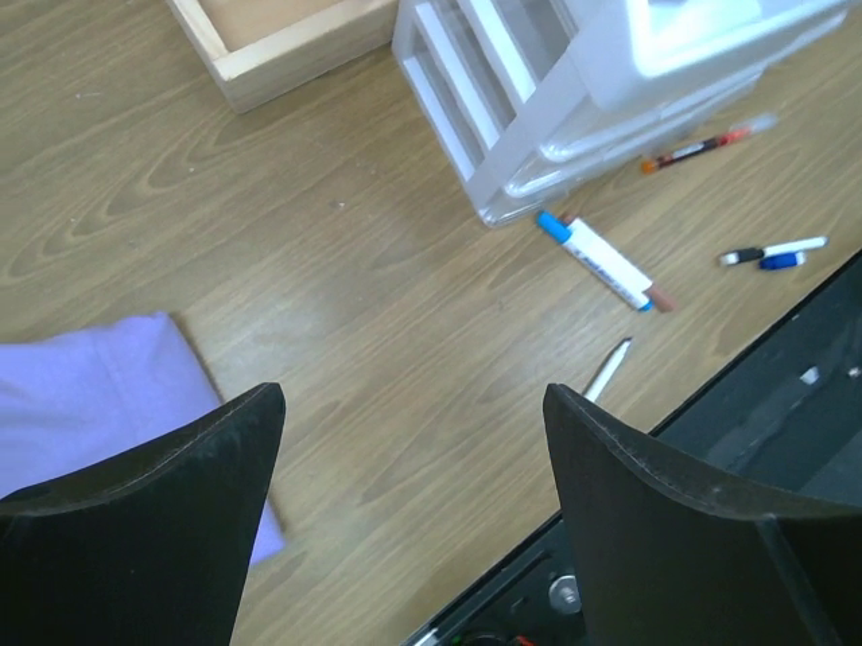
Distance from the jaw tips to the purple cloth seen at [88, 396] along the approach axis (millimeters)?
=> 99 millimeters
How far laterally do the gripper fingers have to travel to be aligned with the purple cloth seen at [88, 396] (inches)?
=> left by 8.4 inches
